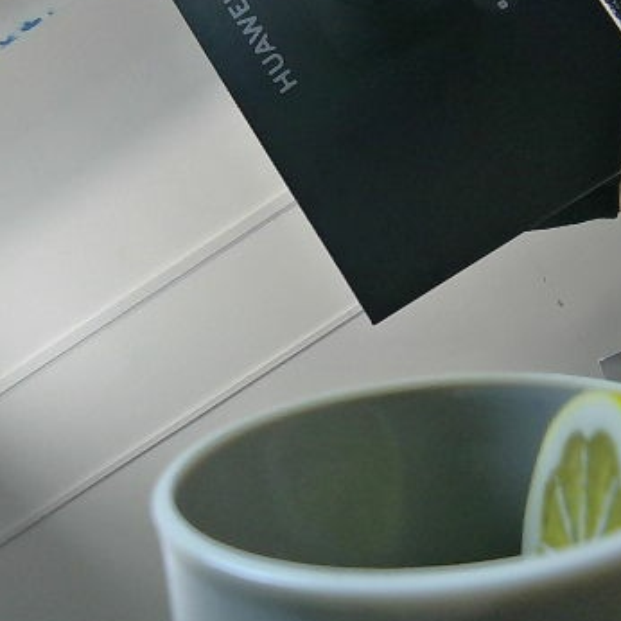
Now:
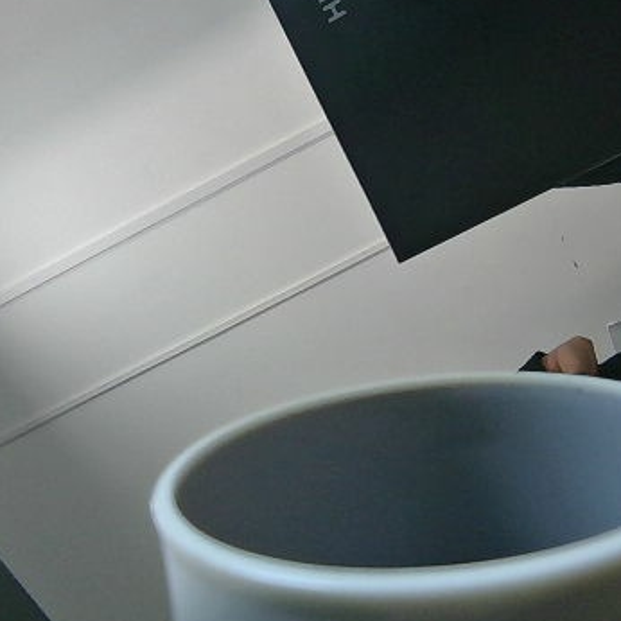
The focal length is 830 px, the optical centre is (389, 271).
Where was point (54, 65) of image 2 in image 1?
[22, 158]
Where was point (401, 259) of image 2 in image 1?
[374, 321]
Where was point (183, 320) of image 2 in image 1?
[172, 400]
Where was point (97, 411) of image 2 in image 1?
[92, 503]
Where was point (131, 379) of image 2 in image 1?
[124, 466]
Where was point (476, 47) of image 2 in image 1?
[429, 103]
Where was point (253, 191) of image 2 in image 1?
[232, 263]
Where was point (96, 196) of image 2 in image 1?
[73, 284]
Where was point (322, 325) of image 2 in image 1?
[313, 391]
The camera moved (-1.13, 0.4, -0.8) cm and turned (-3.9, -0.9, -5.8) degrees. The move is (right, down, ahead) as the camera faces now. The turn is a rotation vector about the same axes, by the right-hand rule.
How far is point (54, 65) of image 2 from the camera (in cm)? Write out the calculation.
Same point in image 1: (22, 158)
Lens distortion: small
With the camera's turn undone = (22, 158) rotated by (3.9, 0.9, 5.8) degrees = (49, 65)
Disparity in x = 49 − 54 = -5 px, too small to triangulate
Depth ≈ 260.0 cm
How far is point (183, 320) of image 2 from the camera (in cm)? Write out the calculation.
Same point in image 1: (172, 400)
Lens distortion: small
With the camera's turn undone = (172, 400) rotated by (3.9, 0.9, 5.8) degrees = (178, 321)
Disparity in x = 178 − 183 = -5 px, too small to triangulate
Depth ≈ 278.9 cm
